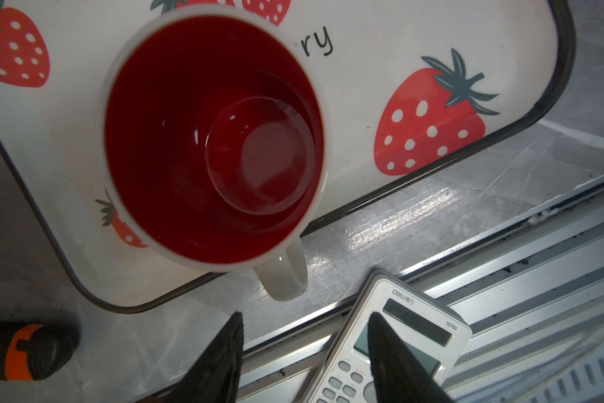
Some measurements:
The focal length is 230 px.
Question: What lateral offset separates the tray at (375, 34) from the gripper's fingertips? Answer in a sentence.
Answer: The lateral move that lines the hand up with the tray at (375, 34) is 4.8 centimeters right.

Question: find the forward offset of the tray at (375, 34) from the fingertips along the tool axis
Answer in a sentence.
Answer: For the fingertips to be even with the tray at (375, 34), the arm must advance 11.4 centimeters.

